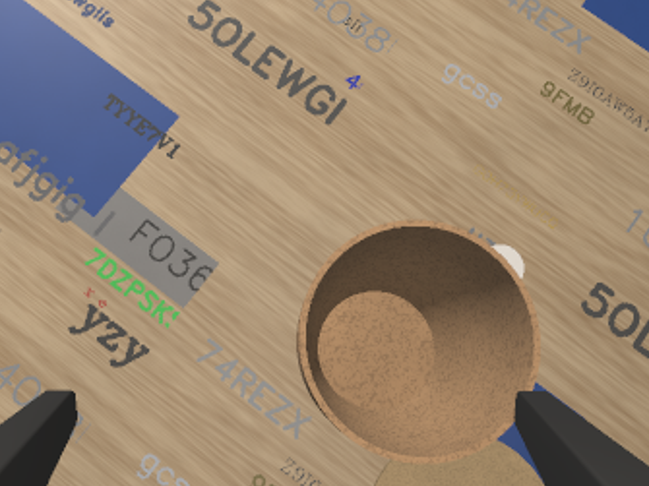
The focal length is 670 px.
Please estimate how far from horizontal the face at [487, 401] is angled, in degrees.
approximately 87 deg
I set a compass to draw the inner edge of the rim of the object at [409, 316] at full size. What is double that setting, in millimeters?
approximately 79 millimeters
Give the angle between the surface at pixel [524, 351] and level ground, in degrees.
approximately 89 deg
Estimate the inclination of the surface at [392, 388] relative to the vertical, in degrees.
approximately 90 deg
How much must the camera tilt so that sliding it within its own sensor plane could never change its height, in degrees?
approximately 12 deg
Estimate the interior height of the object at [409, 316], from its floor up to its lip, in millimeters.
approximately 94 millimeters
